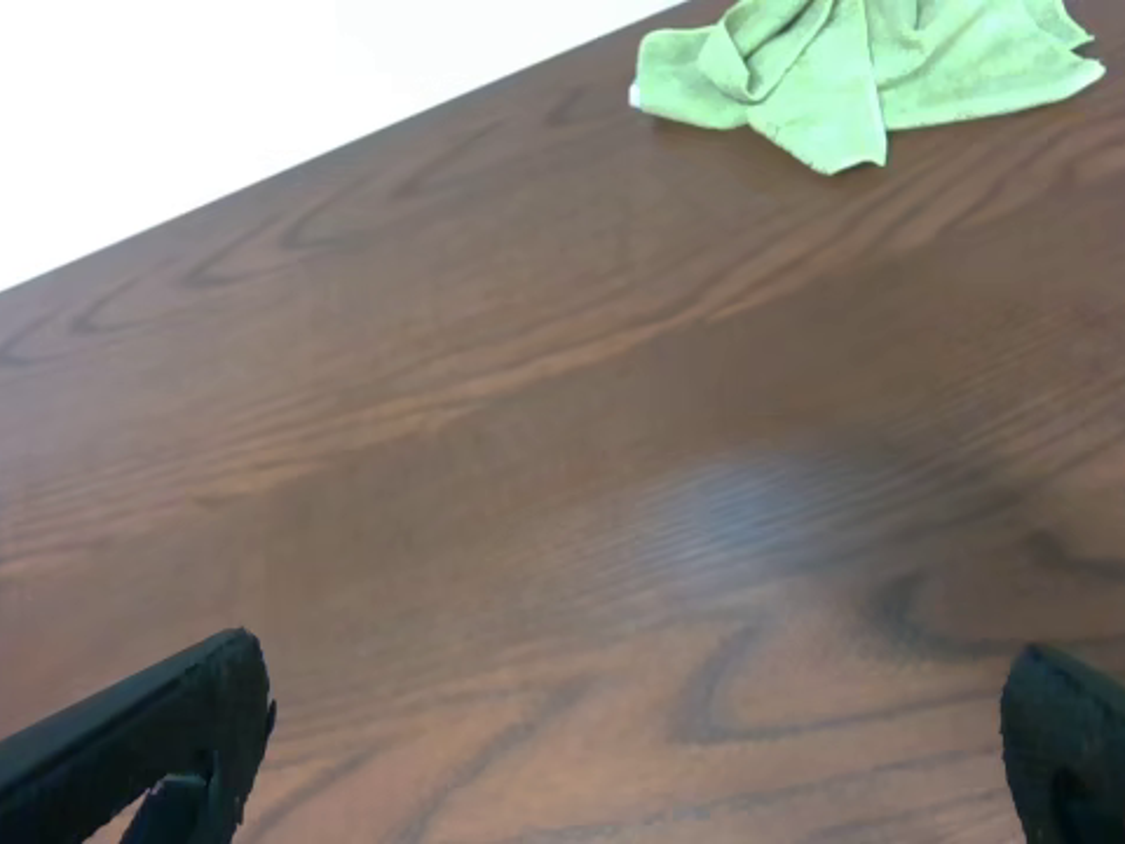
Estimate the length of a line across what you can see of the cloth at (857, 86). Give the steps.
Actual size ≈ 28.8 cm
Opposite edges: (636, 86), (1086, 86)
Size in the image = 1086 - 636 = 450 px
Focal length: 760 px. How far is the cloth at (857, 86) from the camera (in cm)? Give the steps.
Depth = focal length * actual size / size in the image = 760 * 28.8 / 450 = 48.6 cm
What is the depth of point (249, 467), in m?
0.492
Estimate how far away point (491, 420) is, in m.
0.456
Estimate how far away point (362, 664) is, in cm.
39.2
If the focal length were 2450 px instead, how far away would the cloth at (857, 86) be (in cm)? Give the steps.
Depth = focal length * actual size / size in the image = 2450 * 28.8 / 450 = 156.8 cm
